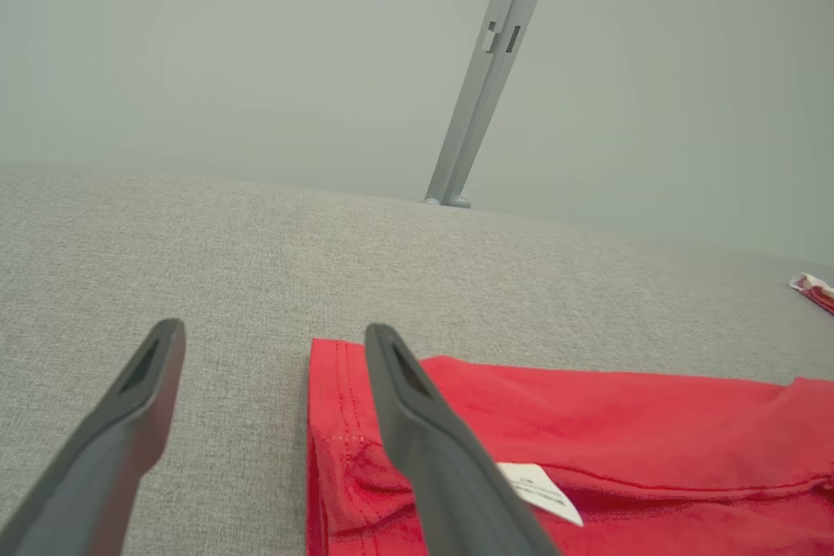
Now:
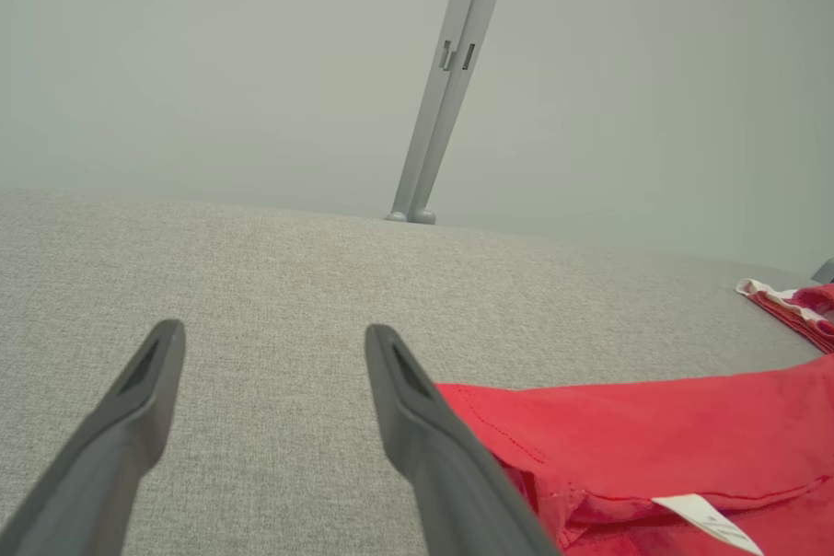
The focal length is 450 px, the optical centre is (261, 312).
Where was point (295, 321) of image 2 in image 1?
[343, 298]
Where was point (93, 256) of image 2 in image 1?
[139, 228]
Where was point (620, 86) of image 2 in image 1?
[670, 74]
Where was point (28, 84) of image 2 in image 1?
[66, 60]
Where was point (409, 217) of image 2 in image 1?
[444, 203]
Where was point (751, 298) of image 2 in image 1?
[805, 293]
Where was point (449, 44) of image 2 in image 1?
[494, 26]
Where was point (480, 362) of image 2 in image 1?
[534, 344]
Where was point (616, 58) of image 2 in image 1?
[667, 44]
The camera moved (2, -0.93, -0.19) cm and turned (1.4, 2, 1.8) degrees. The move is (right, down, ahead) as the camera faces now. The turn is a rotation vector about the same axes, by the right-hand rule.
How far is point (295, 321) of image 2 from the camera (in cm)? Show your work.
Match in image 1: (343, 298)
Lens distortion: small
With the camera's turn undone = (343, 298) rotated by (-1.4, -2, -1.8) degrees = (327, 307)
Disparity in x = 327 - 295 = 32 px
Pixels from centre = 327 - 261 = 66 px
Depth = (focal length * move right - pixels from centre * move ahead) / disparity = (450 * 2 - 66 * (-0.19)) / 32 = (900 - (-12.54)) / 32 = 912.54 / 32 = 28.5 cm
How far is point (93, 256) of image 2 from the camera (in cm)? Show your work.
Match in image 1: (139, 228)
Lens distortion: small
With the camera's turn undone = (139, 228) rotated by (-1.4, -2, -1.8) degrees = (120, 243)
Disparity in x = 120 - 93 = 27 px
Pixels from centre = 120 - 261 = -141 px
Depth = (focal length * move right - pixels from centre * move ahead) / disparity = (450 * 2 - (-141) * (-0.19)) / 27 = (900 - 26.79) / 27 = 873.21 / 27 = 32.3 cm
